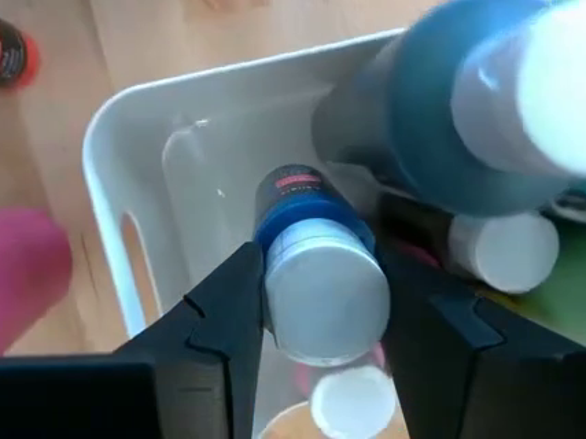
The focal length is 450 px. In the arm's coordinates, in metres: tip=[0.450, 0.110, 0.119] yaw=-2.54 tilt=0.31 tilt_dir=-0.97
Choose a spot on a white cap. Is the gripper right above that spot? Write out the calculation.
White cap: at (323, 275)
Spot straight below the gripper: (329, 263)
Error right in the image: about -0.003 m
Error up in the image: about 0.002 m
Image right, in the arm's axes = (cos(yaw), sin(yaw)) = (cos(-2.54), sin(-2.54)) = (-0.824, -0.566)
Image up, in the arm's axes = (-sin(yaw), cos(yaw)) = (0.566, -0.824)
Move = error right * image right + error up * image up = -0.003 * (-0.824, -0.566) + 0.002 * (0.566, -0.824) = (0.004, 0.000) m
Target = tip + move = (0.450, 0.110) + (0.004, 0.000) = (0.454, 0.110) m
Distance to move = sqrt(0.004^2 + 0.000^2) = 0.004 m
Lined up (within 0.02 m)? 0.004 < 0.02, so yes
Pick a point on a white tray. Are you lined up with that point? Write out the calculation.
White tray: at (124, 163)
Spot straight below the gripper: (329, 263)
Error right in the image: about -0.073 m
Error up in the image: about 0.025 m
Image right, in the arm's axes = (cos(yaw), sin(yaw)) = (cos(-2.54), sin(-2.54)) = (-0.824, -0.566)
Image up, in the arm's axes = (-sin(yaw), cos(yaw)) = (0.566, -0.824)
Move = error right * image right + error up * image up = -0.073 * (-0.824, -0.566) + 0.025 * (0.566, -0.824) = (0.074, 0.021) m
Target = tip + move = (0.450, 0.110) + (0.074, 0.021) = (0.524, 0.131) m
Distance to move = sqrt(0.074^2 + 0.021^2) = 0.077 m
Lined up (within 0.02 m)? 0.077 >= 0.02, so no
